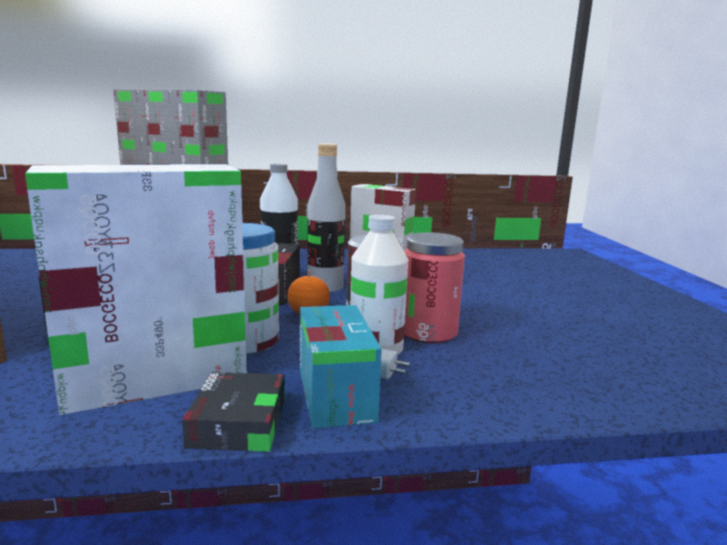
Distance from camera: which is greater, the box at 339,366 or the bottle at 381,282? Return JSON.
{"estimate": "bottle"}
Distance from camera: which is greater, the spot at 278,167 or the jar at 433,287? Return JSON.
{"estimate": "spot at 278,167"}
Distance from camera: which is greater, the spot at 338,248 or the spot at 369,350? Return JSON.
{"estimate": "spot at 338,248"}
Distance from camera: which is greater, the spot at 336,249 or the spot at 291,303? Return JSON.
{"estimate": "spot at 336,249"}
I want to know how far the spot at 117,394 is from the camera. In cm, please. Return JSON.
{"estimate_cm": 50.4}
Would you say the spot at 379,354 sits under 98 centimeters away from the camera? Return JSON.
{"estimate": true}
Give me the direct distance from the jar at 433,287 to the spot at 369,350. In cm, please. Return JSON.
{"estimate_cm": 20.1}
